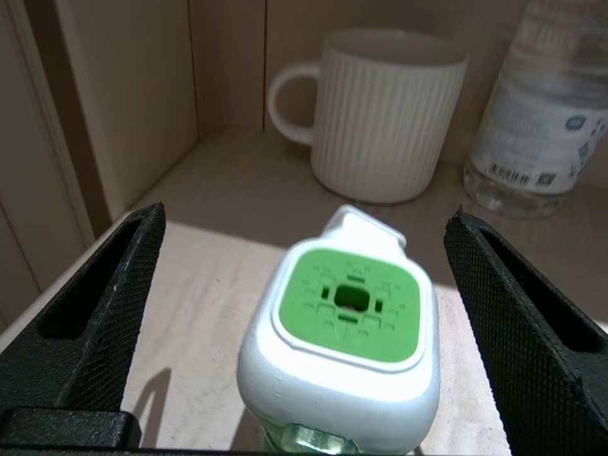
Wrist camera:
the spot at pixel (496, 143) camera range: 26.8 cm
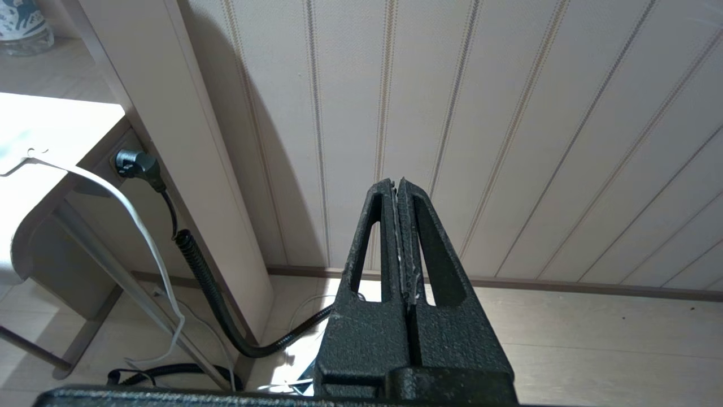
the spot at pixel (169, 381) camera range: 92.6 cm
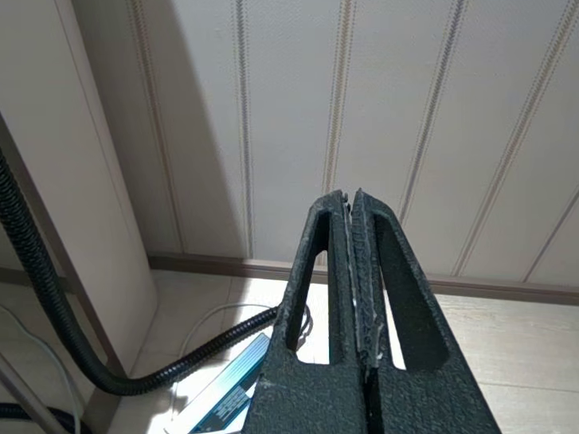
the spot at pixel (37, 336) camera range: 88.9 cm
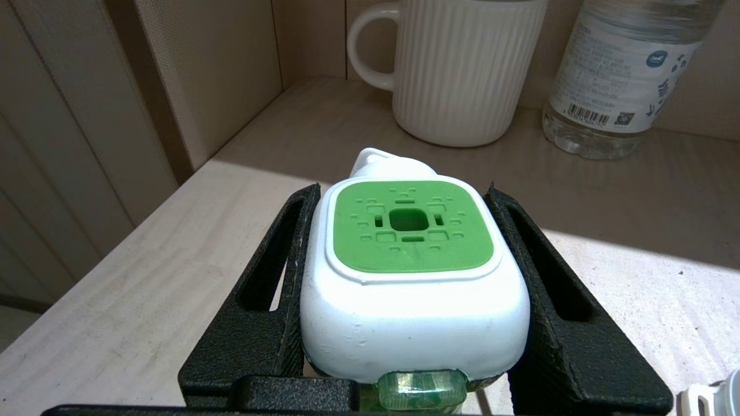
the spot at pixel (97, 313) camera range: 15.7 cm
